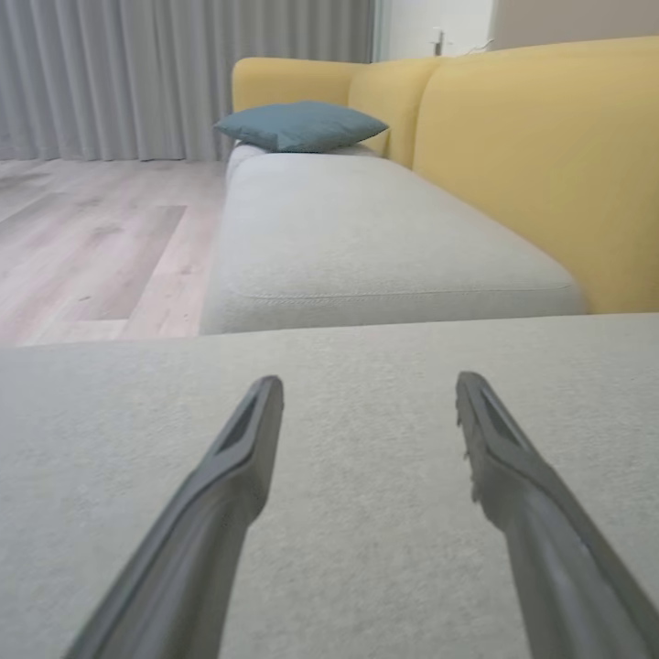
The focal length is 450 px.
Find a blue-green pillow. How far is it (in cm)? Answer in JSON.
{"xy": [307, 126], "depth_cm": 153.2}
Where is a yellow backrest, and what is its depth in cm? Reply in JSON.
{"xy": [657, 152], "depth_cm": 58.7}
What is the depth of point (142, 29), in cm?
287.5
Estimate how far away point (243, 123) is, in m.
1.601
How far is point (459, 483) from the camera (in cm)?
24.6
